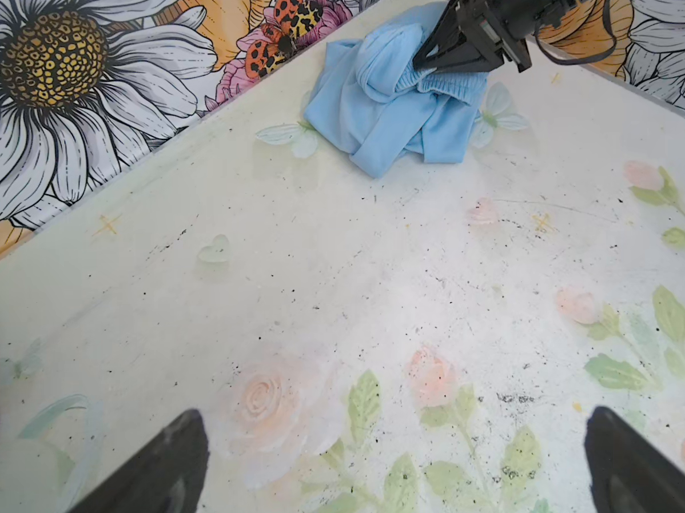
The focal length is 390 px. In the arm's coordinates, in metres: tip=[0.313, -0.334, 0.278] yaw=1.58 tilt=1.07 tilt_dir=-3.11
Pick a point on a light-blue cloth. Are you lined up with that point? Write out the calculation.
Light-blue cloth: at (383, 108)
Where the gripper would land, going straight down: (408, 479)
Error right in the picture ≈ -0.023 m
Error up in the picture ≈ 0.346 m
Picture right, in the arm's axes = (cos(yaw), sin(yaw)) = (cos(1.58), sin(1.58)) = (-0.009, 1.000)
Picture up, in the arm's axes = (-sin(yaw), cos(yaw)) = (-1.000, -0.009)
Move = error right × picture right + error up × picture up = -0.023 × (-0.009, 1.000) + 0.346 × (-1.000, -0.009) = (-0.346, -0.026) m
Target = tip + move = (0.313, -0.334) + (-0.346, -0.026) = (-0.033, -0.360) m
Length of the move = √((-0.346)² + (-0.026)²) = 0.347 m
Lined up (within 0.02 m)? 0.347 ≥ 0.02, so no
